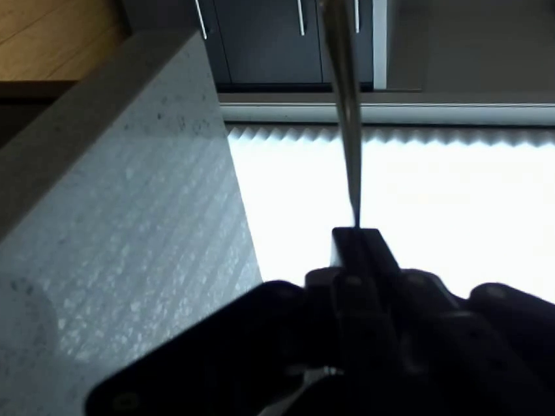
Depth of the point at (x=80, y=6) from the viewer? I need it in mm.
1437 mm
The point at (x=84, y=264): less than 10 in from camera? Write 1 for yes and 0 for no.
1
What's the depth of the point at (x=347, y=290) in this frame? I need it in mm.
120 mm
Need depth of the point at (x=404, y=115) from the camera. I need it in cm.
124.1 cm
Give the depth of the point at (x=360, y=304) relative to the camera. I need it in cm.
11.0 cm
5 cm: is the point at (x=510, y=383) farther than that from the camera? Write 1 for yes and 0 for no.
1
